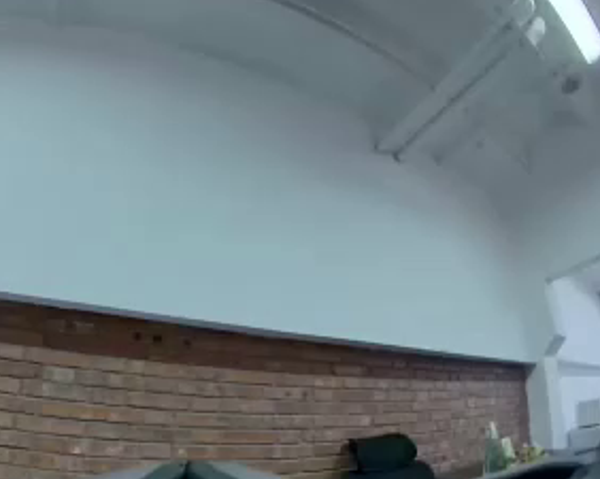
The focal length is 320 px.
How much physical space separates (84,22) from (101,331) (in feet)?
5.985

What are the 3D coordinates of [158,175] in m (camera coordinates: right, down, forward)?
(-0.546, -0.276, 1.216)

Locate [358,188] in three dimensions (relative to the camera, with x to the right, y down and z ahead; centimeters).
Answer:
(34.0, -29.5, 197.9)

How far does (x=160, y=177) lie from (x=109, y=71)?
742mm

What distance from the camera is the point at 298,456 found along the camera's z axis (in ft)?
3.672

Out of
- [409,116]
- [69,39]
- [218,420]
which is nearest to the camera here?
[218,420]

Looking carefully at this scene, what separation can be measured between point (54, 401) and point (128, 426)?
265 millimetres

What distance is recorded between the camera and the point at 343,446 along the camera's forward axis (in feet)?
4.148

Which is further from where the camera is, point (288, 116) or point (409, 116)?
point (409, 116)

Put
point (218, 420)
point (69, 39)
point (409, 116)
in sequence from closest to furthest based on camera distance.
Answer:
point (218, 420) < point (69, 39) < point (409, 116)

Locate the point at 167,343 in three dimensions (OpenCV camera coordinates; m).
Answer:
(-0.460, 0.369, 1.031)

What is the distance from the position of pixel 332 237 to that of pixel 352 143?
2.861 ft

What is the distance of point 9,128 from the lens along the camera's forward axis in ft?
3.068

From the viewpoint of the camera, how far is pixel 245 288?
3.896 feet

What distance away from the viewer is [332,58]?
2.145m

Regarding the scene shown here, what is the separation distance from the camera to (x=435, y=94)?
86.06 inches

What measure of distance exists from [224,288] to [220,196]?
1.371 ft

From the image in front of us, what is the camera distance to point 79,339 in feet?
2.801

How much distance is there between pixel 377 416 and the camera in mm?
1452

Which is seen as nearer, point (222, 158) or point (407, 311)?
point (222, 158)

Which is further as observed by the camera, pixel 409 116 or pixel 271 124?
pixel 409 116

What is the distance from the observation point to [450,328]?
1.898 m

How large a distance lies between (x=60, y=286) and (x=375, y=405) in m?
1.460
